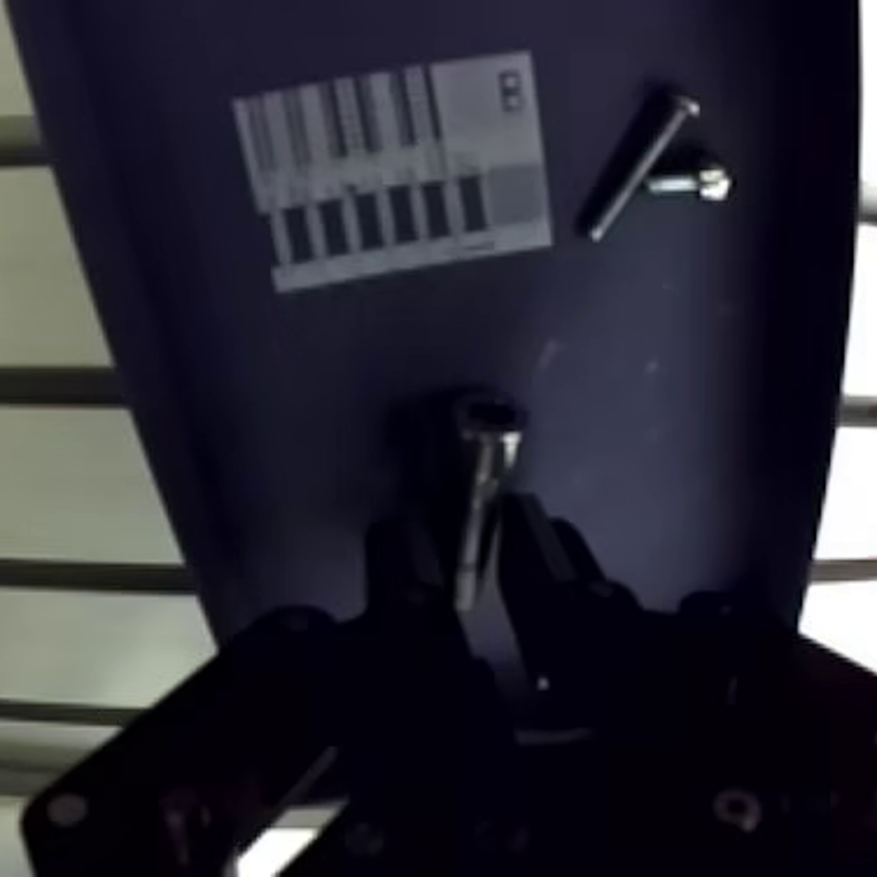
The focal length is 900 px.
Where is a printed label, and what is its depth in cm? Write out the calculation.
Location: (393, 171)
Endpoints: (252, 195), (542, 145)
Size in the image = √((542 - 252)² + (195 - 145)²) = 294 px
Actual size ≈ 5.1 cm
Depth = focal length × actual size / size in the image = 900 × 5.1 / 294 = 15.6 cm
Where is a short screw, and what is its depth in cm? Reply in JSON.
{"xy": [691, 180], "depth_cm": 14.2}
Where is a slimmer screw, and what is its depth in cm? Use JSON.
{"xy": [642, 159], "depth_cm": 14.2}
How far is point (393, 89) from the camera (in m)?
0.139
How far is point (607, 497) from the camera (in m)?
0.186
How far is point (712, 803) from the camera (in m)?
0.081
